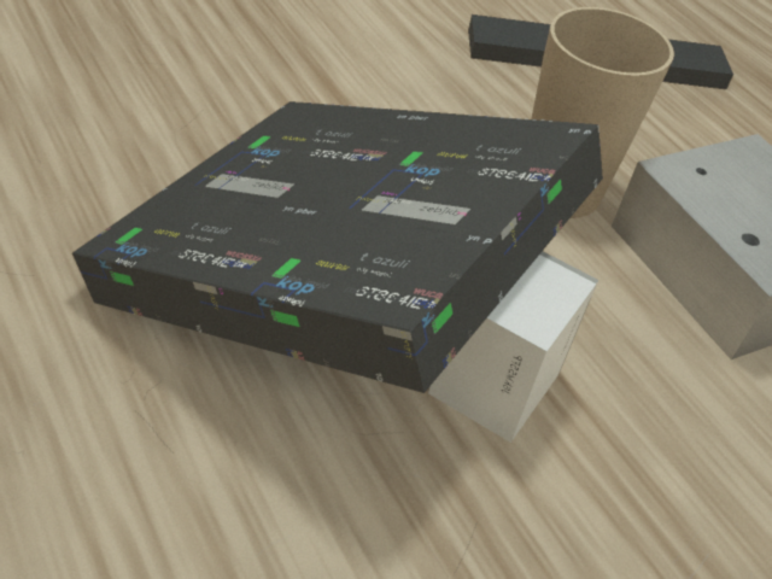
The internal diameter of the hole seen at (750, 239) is 0.7 cm.
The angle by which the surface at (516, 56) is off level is 90°.
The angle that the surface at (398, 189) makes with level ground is 23°.
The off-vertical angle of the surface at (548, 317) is 90°.
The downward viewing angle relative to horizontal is 45°.
